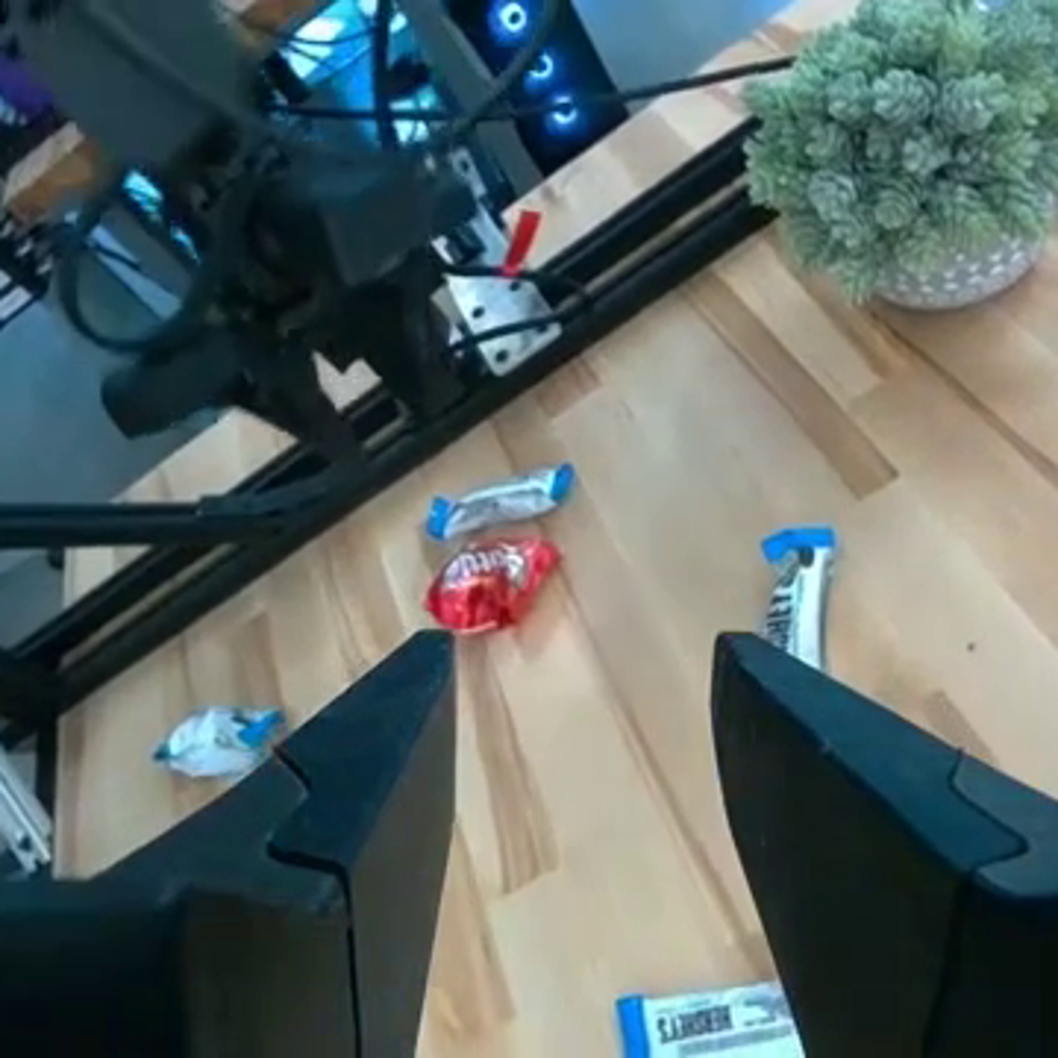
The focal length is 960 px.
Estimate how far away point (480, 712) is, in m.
0.491
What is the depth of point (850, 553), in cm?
43.4
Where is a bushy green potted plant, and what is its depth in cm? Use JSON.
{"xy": [930, 116], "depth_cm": 38.8}
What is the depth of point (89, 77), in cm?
29.7
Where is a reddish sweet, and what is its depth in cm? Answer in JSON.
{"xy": [480, 598], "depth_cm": 50.9}
